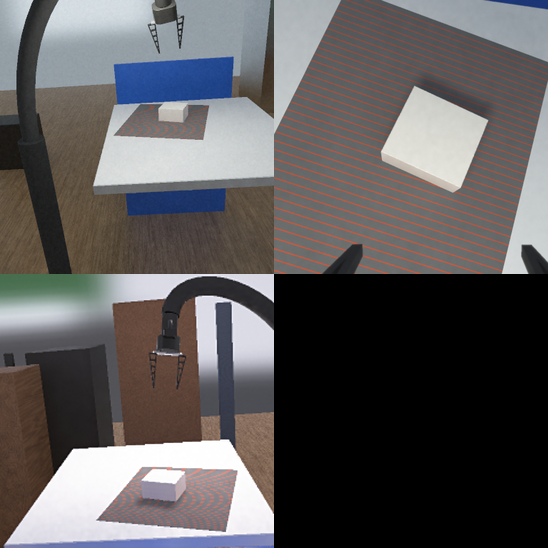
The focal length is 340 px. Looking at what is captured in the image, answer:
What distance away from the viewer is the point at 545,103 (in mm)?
459

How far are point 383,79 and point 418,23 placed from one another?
99 mm

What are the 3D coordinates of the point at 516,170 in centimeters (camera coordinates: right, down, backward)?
(13.8, 4.5, -43.0)

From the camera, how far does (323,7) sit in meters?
0.478

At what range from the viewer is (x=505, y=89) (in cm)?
46.0

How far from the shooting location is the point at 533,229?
41.1cm

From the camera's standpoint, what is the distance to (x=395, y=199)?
413mm

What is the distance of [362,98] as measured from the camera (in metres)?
0.445

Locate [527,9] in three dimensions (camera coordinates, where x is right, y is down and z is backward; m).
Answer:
(0.178, -0.195, -0.499)

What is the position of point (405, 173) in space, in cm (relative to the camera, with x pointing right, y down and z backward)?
(-0.7, 4.6, -42.2)

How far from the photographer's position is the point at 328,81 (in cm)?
44.9

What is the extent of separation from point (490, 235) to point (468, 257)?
0.037 m

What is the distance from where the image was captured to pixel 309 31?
0.466 meters

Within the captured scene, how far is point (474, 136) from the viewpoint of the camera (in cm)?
38.5
